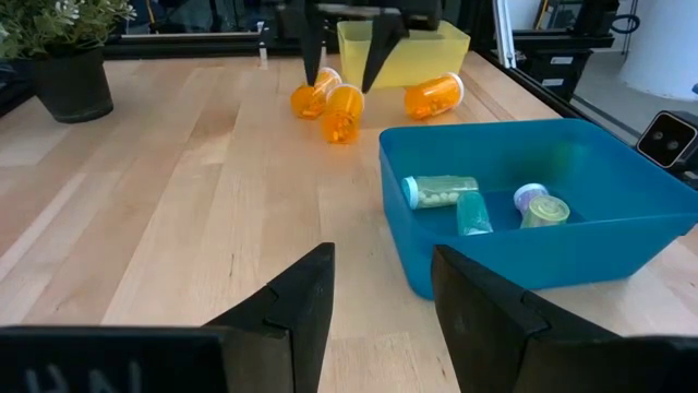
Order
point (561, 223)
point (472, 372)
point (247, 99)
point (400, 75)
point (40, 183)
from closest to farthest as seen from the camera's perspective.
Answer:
point (472, 372) → point (561, 223) → point (40, 183) → point (247, 99) → point (400, 75)

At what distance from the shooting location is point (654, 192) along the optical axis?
0.237m

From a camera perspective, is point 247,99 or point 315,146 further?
point 247,99

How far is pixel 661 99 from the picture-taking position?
2.366 m

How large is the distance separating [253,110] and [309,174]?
0.552ft

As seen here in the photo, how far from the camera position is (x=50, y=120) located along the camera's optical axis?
43.0 cm

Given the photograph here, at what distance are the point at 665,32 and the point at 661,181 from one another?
2981 mm

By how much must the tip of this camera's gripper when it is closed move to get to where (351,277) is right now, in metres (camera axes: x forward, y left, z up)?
(0.140, 0.010, -0.036)

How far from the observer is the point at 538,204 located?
216mm

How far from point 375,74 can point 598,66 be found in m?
3.394

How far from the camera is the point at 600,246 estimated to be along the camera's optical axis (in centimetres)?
21.1

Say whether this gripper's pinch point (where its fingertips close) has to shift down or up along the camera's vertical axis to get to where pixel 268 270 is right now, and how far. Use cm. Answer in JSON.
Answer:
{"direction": "down", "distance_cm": 3.1}

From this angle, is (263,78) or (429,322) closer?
(429,322)

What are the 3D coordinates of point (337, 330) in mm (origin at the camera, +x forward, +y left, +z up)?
(217, 9, -80)

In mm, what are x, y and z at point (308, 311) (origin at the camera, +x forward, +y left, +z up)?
(71, 9, -22)

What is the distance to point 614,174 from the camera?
26.7cm

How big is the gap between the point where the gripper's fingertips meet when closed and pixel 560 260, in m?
0.160

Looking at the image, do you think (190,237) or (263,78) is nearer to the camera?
(190,237)

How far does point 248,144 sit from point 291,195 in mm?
109

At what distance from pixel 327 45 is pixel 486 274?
64.4 centimetres

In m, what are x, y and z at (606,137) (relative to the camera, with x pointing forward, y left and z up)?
(0.272, -0.198, 0.049)

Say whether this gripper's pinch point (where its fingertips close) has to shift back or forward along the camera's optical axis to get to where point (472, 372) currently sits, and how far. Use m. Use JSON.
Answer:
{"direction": "back", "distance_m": 0.032}

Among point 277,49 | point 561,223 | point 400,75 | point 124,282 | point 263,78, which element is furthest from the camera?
point 277,49

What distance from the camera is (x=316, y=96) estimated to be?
43.3cm

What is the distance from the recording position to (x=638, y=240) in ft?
0.700

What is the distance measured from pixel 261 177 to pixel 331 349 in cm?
19.2

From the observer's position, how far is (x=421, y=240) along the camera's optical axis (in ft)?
0.639
